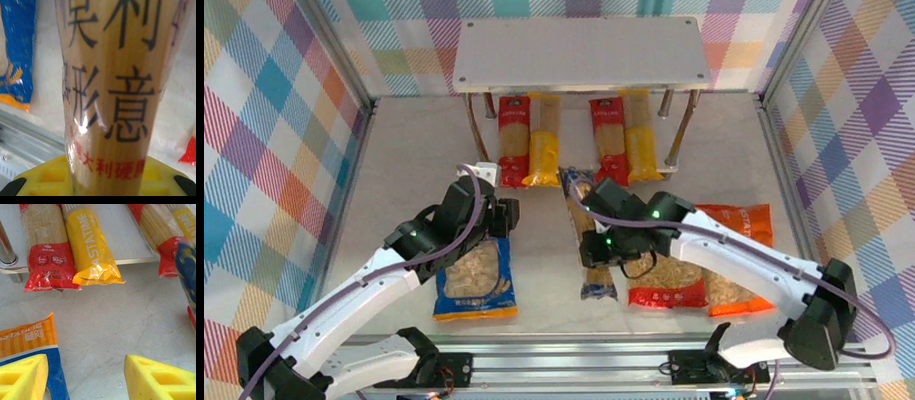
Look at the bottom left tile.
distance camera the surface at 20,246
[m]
0.28m
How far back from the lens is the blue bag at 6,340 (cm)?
23cm
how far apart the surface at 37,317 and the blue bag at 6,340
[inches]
3in
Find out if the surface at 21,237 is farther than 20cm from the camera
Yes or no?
yes
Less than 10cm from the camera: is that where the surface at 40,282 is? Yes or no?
no
